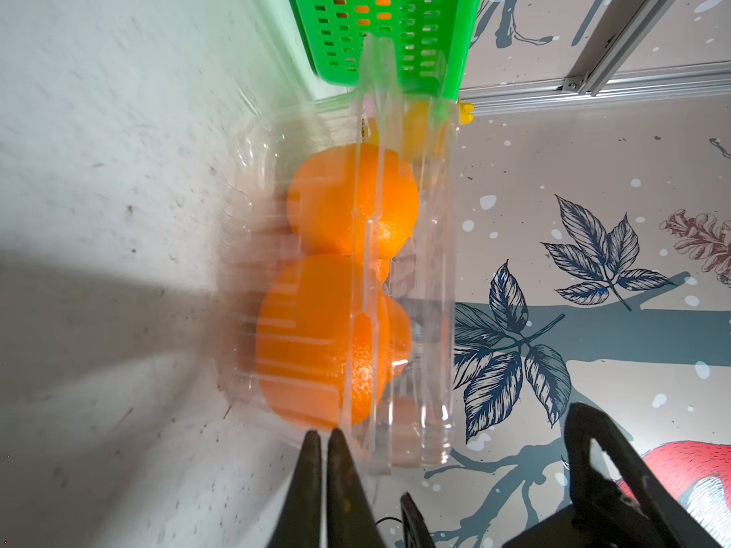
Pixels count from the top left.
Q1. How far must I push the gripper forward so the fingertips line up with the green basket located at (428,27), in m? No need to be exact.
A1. 0.13 meters

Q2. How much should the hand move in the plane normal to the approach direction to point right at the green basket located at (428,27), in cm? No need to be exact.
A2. right by 6 centimeters, then up by 12 centimeters

